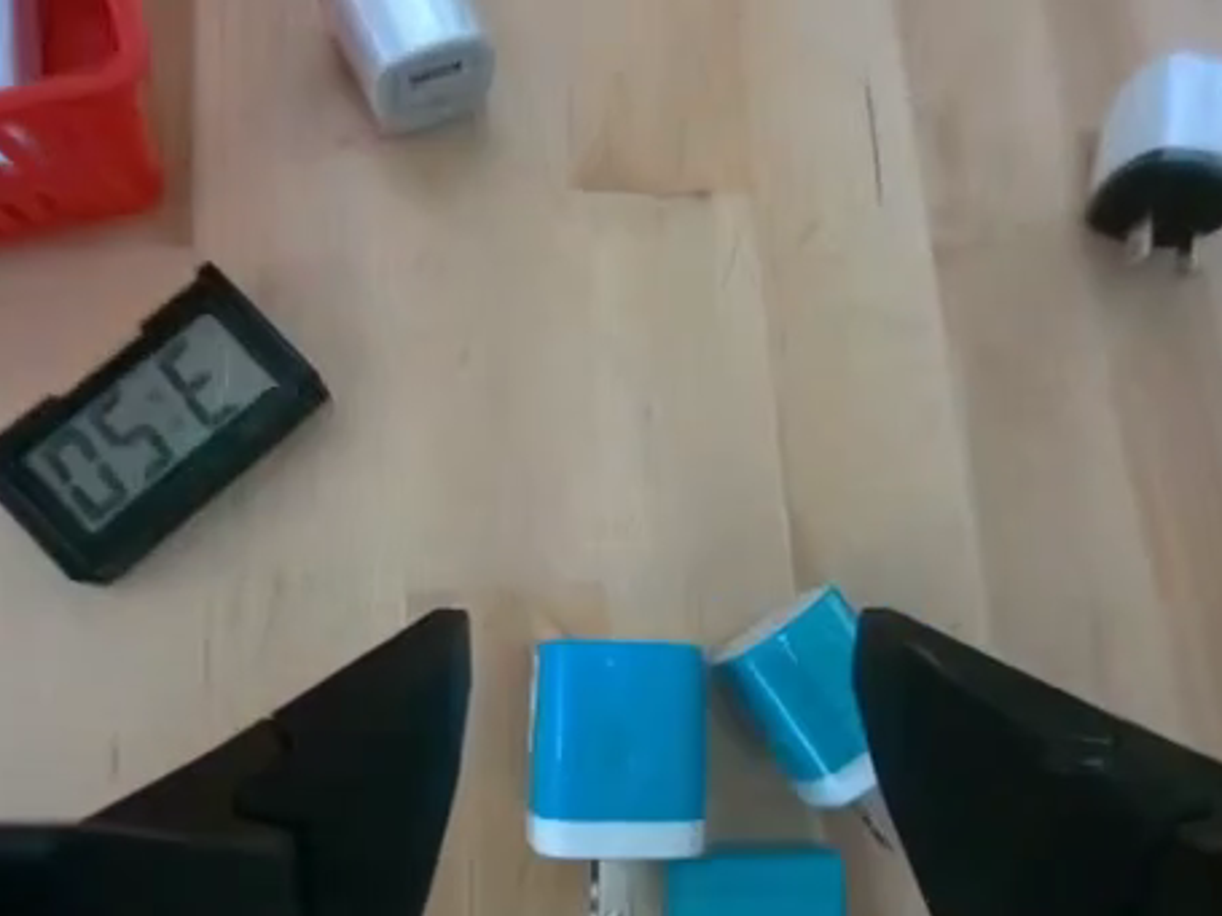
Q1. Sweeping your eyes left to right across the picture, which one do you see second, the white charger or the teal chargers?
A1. the teal chargers

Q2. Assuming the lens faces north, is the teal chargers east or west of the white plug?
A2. west

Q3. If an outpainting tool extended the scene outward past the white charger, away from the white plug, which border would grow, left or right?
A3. left

